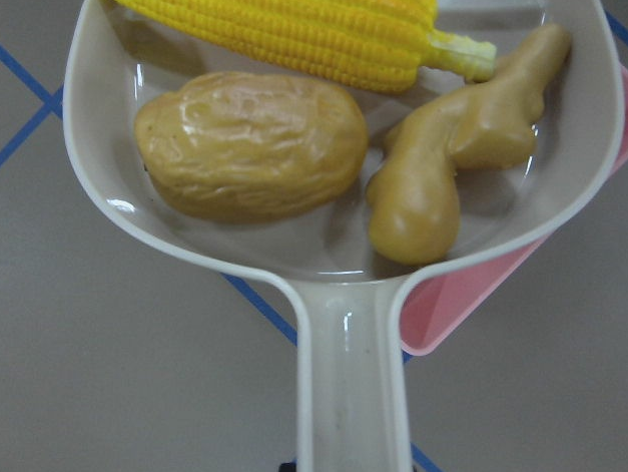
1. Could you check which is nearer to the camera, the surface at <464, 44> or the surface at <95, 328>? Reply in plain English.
the surface at <464, 44>
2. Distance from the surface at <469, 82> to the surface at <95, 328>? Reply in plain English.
38.2 cm
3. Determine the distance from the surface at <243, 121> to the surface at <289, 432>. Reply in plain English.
Close to 32.7 cm.
